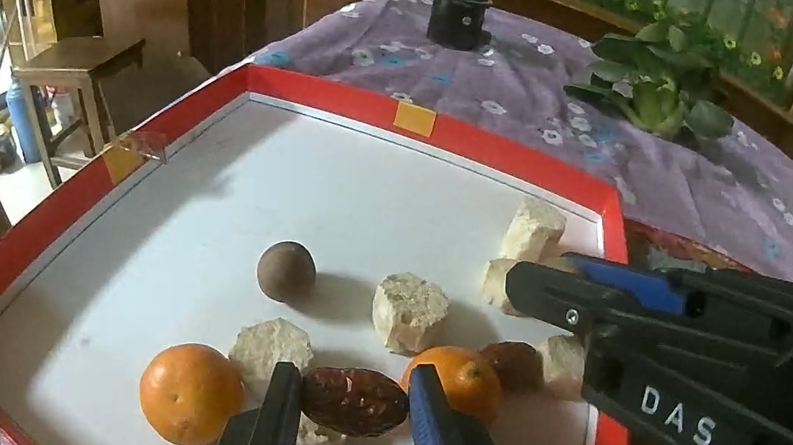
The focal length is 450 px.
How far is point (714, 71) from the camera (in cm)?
31.1
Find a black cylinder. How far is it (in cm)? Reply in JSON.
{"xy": [458, 17], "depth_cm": 41.8}
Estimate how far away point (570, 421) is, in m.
0.162
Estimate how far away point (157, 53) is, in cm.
129.5
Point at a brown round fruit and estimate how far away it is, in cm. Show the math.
Pixel: (287, 271)
Opposite edges: (277, 301), (297, 242)
Span in the image = √((297 − 277)² + (301 − 242)²) = 62 px
True span ≈ 2.4 cm
Depth = focal length × true span / span in the image = 450 × 2.4 / 62 = 17.4 cm
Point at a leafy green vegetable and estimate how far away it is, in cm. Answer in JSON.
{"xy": [656, 86], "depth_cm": 33.8}
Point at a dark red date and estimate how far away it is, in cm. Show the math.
Pixel: (355, 403)
Opposite edges: (354, 437), (356, 368)
Span in the image = √((356 − 354)² + (437 − 368)²) = 69 px
True span ≈ 1.9 cm
Depth = focal length × true span / span in the image = 450 × 1.9 / 69 = 12.4 cm
